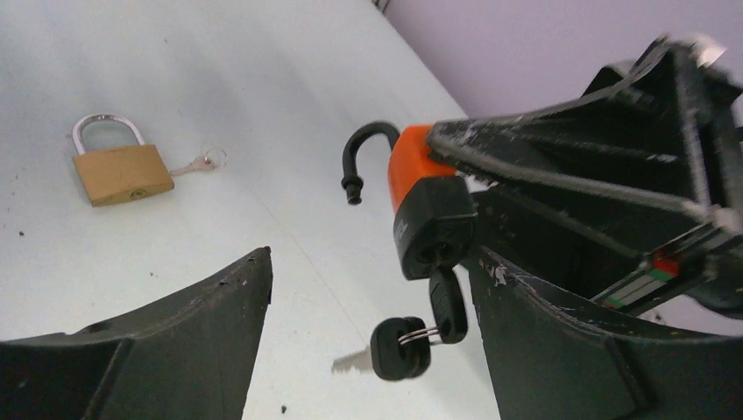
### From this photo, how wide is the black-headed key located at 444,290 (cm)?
approximately 1.0 cm

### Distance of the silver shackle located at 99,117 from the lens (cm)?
approximately 36.6 cm

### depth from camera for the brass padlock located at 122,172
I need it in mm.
approximately 334 mm

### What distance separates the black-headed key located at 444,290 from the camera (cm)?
approximately 12.0 cm

